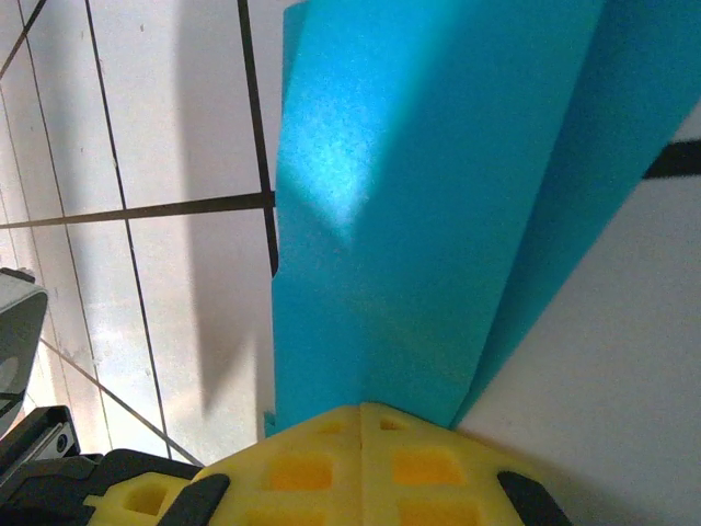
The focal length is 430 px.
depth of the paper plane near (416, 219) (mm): 74
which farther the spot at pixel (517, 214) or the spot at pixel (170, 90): spot at pixel (170, 90)
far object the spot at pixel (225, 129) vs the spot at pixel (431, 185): spot at pixel (225, 129)
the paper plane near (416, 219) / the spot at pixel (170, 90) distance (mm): 97
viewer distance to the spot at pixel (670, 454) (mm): 55
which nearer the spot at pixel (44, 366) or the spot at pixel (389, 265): spot at pixel (389, 265)
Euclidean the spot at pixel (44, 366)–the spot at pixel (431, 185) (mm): 450
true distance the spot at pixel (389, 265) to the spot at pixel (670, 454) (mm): 49
